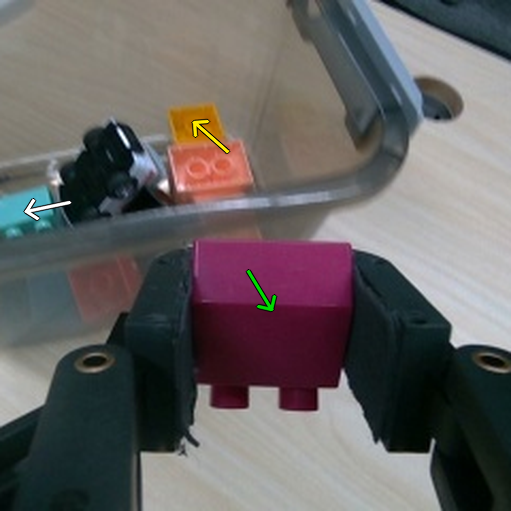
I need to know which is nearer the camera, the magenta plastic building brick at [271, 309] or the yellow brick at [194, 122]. The magenta plastic building brick
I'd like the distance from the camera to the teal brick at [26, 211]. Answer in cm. 25 centimetres
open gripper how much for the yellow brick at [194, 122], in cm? 3 centimetres
